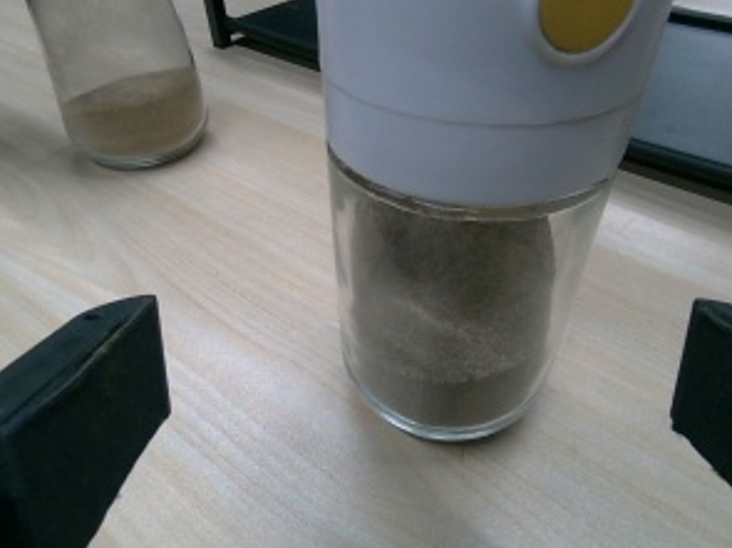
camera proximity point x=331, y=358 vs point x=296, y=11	point x=331, y=358
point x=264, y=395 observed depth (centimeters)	15.7
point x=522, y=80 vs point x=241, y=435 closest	point x=522, y=80
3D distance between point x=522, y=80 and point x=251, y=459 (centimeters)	11.5
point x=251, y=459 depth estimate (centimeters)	14.2
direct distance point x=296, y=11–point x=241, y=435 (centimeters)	33.0
